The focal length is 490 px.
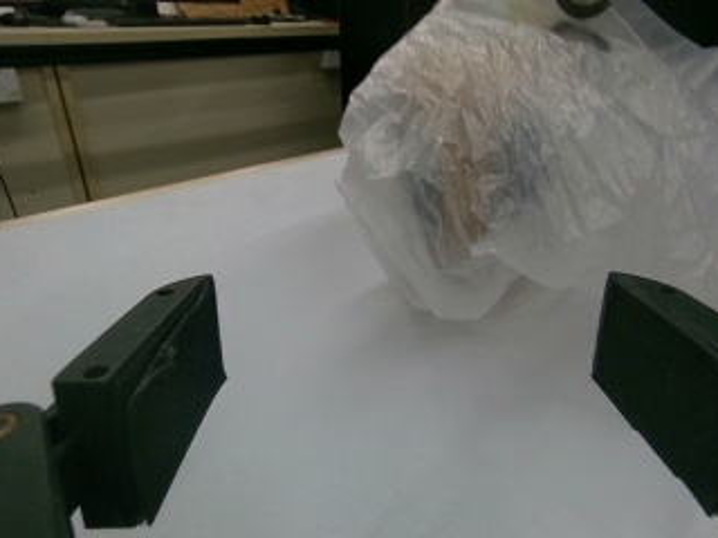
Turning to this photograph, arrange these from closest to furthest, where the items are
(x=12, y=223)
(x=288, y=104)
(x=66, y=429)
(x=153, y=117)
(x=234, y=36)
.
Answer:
(x=66, y=429), (x=12, y=223), (x=234, y=36), (x=153, y=117), (x=288, y=104)

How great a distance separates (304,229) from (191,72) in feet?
4.706

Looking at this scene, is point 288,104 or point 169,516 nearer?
point 169,516

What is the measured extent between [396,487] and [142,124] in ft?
5.229

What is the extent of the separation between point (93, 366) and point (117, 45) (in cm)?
117.2

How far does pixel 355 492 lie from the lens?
0.188m

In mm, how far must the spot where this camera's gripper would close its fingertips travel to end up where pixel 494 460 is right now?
123

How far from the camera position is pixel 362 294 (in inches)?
12.14

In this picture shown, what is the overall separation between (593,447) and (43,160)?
1.541 meters

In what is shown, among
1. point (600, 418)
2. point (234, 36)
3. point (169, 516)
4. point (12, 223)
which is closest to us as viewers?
point (169, 516)

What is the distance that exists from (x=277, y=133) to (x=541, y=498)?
190.5 cm

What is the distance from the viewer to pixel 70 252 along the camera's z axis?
34.9cm

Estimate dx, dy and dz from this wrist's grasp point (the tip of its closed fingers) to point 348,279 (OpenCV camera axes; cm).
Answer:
(-1.7, -0.1, 21.1)

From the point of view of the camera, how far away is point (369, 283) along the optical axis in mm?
319

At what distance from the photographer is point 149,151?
1567 millimetres

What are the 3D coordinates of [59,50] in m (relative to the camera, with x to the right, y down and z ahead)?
(-0.585, -0.428, 0.948)

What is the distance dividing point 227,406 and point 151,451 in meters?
0.163

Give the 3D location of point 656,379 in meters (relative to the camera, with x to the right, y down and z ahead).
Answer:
(0.050, 0.019, 0.081)

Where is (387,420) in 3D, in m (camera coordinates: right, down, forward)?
(0.013, 0.068, 0.219)

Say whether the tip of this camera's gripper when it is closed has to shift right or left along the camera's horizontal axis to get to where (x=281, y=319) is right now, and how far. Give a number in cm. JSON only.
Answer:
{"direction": "left", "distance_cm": 5.5}

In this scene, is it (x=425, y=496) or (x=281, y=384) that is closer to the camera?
(x=425, y=496)

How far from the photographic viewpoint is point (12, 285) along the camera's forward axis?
12.19 inches

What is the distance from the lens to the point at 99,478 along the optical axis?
0.064 meters

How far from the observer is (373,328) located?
0.279m

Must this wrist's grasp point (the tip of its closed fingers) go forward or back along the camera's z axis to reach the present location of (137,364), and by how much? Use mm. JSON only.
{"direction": "back", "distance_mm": 46}

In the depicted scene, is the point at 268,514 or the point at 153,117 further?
the point at 153,117

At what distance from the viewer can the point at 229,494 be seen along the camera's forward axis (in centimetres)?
18.6
